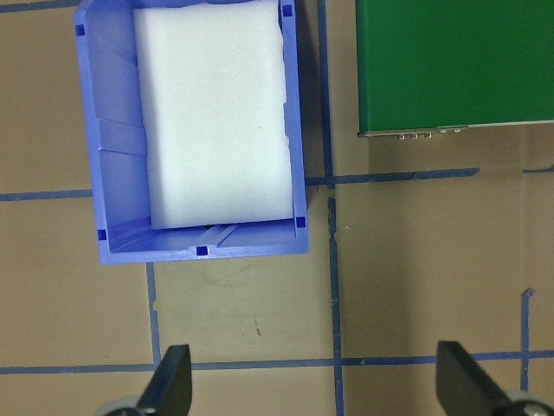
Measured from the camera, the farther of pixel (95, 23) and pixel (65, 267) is pixel (65, 267).
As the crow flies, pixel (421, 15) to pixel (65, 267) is 53 centimeters.
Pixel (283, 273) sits 52 centimeters from the camera.
